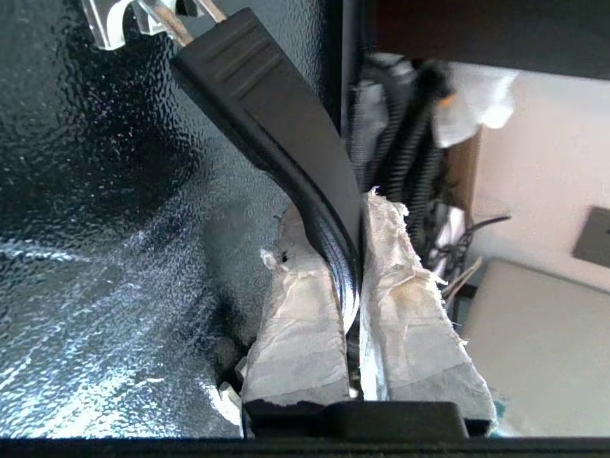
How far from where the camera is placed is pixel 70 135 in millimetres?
124

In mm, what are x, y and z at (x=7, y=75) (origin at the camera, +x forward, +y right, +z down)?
(105, -77, -40)

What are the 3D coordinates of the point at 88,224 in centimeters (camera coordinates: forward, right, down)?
(13.8, -7.3, -0.2)

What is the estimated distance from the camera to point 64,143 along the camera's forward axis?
123 mm

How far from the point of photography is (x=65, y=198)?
128mm

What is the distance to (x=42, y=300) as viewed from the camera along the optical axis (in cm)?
13.3

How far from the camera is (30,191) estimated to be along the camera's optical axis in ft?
0.389

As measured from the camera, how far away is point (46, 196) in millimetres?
123

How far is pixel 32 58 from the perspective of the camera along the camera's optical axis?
109 mm

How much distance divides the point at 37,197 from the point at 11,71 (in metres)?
0.035

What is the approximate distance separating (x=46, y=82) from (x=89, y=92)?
0.013m

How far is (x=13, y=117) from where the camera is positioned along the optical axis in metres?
0.109

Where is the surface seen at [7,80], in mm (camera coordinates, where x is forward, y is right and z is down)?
(105, -77, -38)

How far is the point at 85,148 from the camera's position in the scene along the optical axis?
0.129 meters
